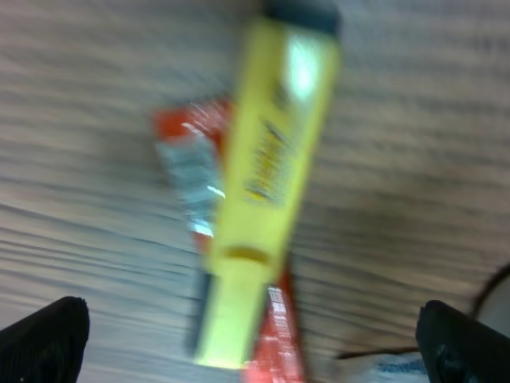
Would a gripper moving from the red packet located at <190, 123> to the yellow highlighter marker located at <290, 68> need to go rightward in the frame?
(A) yes
(B) no
A
With x increasing toward the image's left edge, which of the red packet located at <190, 123> or the yellow highlighter marker located at <290, 68> has the larger x?
(A) the red packet
(B) the yellow highlighter marker
A
